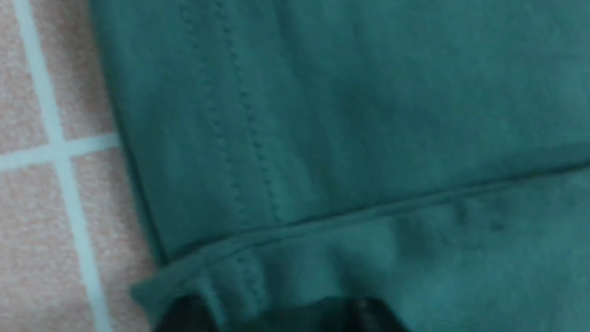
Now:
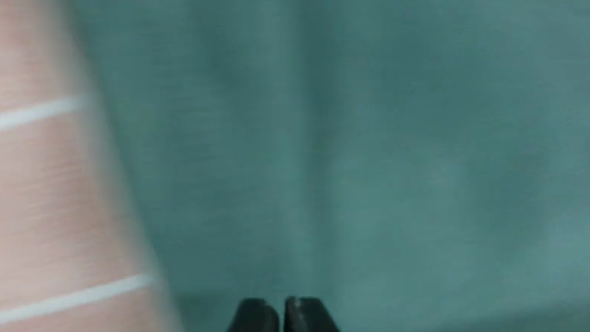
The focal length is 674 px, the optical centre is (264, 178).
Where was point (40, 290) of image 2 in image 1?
out of view
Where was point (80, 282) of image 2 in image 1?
out of view
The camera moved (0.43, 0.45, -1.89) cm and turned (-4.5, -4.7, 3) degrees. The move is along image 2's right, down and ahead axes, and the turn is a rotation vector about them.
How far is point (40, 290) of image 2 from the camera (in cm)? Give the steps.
Match in image 1: out of view, so can't triangulate
Depth by eye ≈ 15.2 cm
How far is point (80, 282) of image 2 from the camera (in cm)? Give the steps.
Match in image 1: out of view, so can't triangulate
Depth by eye ≈ 15.0 cm
